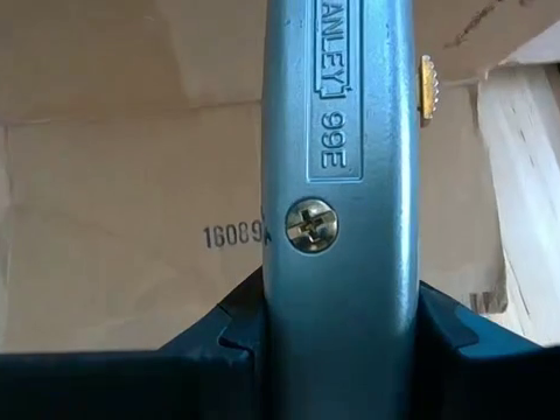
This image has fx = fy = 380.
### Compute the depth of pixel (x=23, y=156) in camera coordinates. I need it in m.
0.216 metres.

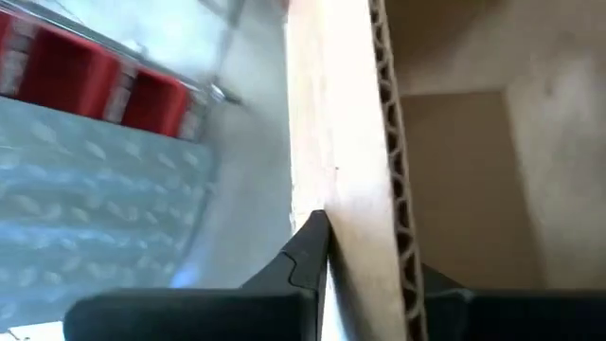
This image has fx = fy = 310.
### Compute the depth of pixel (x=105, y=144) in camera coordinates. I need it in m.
1.253 metres.

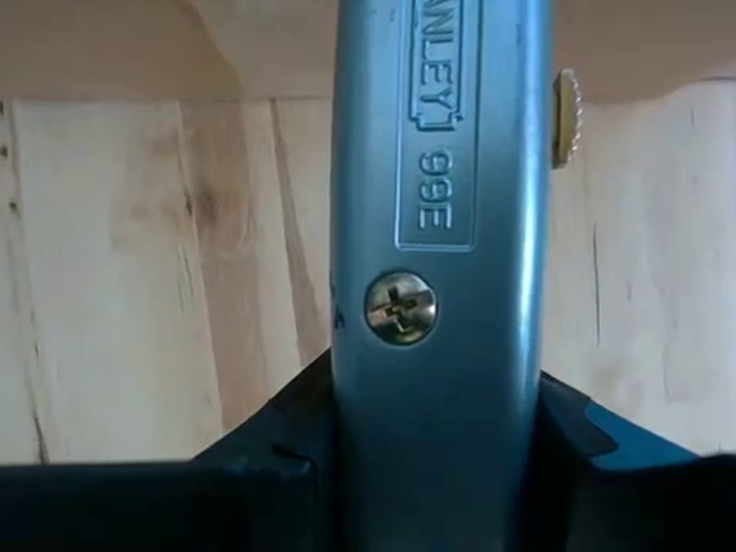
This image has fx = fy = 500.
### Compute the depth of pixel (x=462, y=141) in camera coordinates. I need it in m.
0.066 metres.

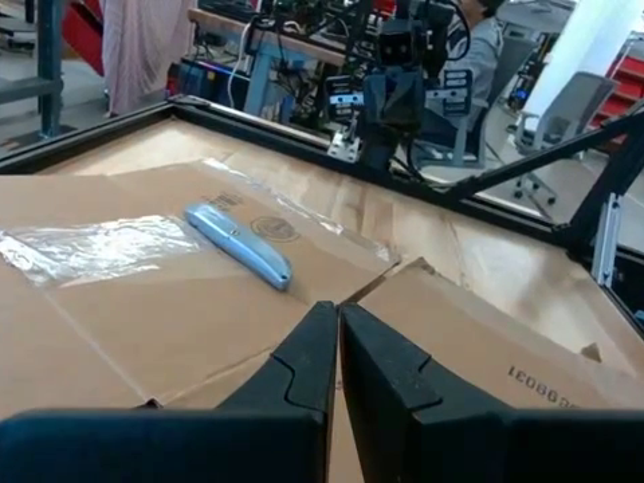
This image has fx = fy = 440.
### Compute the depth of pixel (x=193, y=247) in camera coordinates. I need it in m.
0.394 metres.

